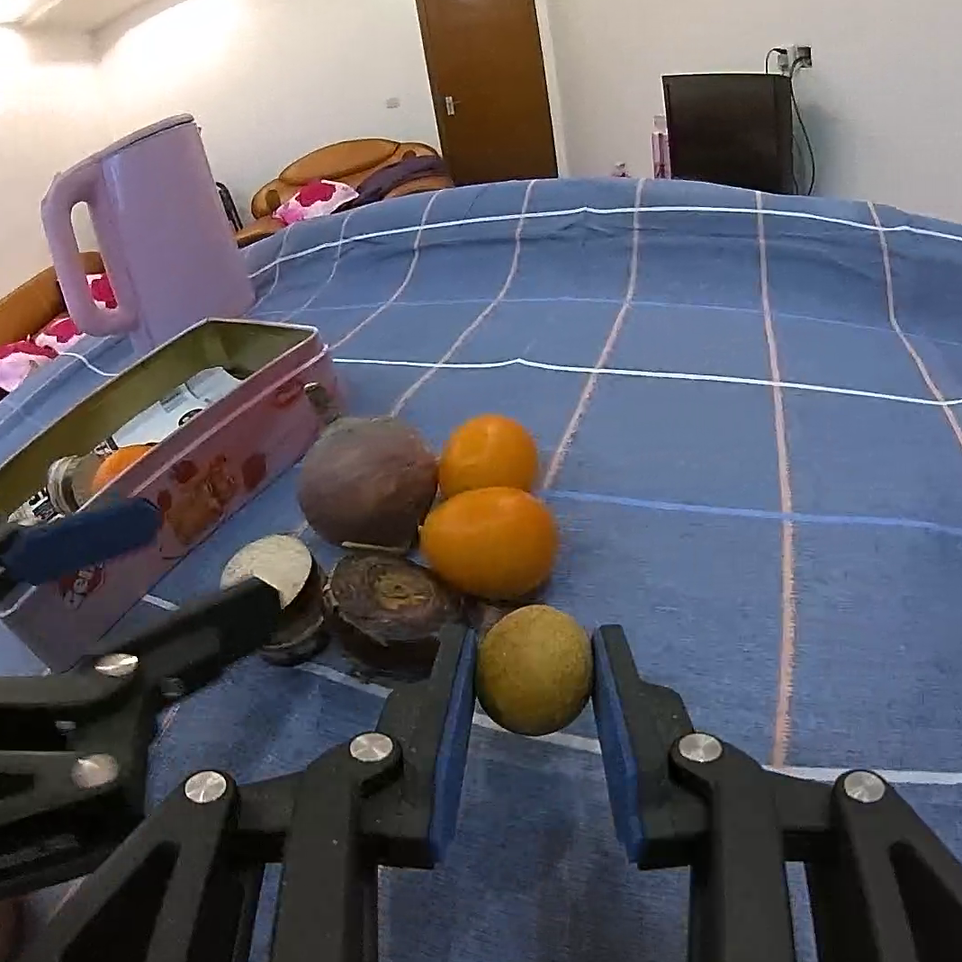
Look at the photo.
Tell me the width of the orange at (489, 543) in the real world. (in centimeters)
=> 4.1
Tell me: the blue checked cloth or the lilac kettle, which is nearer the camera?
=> blue checked cloth
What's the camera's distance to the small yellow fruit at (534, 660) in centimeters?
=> 10.9
